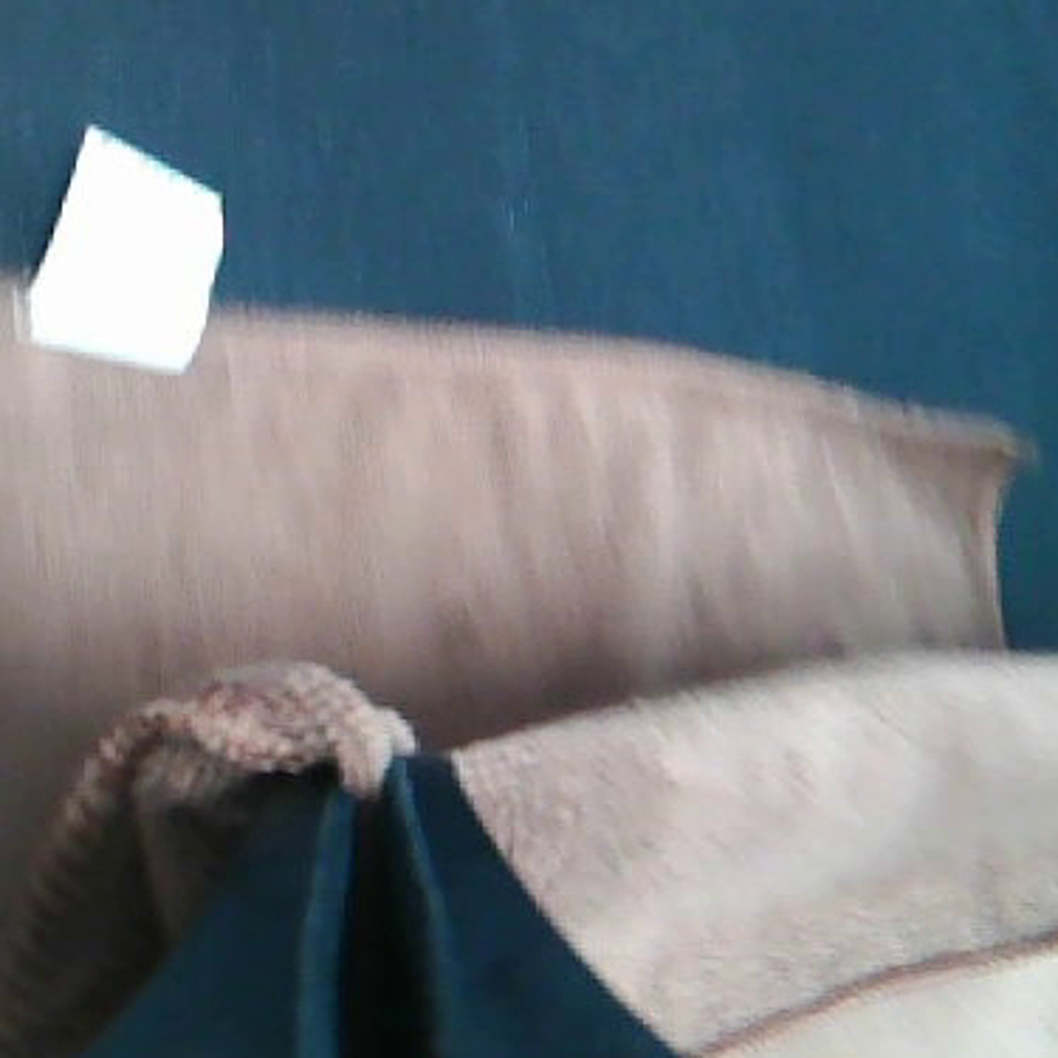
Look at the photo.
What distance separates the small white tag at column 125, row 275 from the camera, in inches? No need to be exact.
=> 10
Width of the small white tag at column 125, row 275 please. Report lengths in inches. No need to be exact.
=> 1
